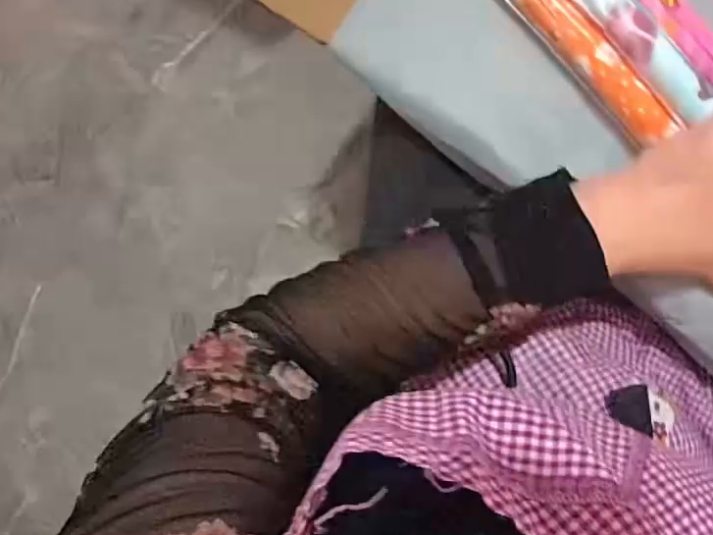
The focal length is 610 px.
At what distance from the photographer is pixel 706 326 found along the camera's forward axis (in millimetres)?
355

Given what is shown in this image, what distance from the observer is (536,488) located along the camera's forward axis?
233 mm

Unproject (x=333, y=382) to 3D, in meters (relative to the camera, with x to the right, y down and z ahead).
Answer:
(-0.013, 0.056, 0.299)

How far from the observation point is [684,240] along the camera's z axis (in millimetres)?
299

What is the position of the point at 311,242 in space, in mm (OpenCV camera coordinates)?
(-70, -38, 932)

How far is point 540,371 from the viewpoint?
14.26 inches

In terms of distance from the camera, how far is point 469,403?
266mm

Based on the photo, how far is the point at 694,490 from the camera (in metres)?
0.25

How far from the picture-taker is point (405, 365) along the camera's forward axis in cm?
31.2

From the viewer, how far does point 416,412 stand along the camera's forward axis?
258 mm

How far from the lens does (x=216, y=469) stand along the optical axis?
0.23m

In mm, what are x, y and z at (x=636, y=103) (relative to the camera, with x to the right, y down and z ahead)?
(163, -102, 326)
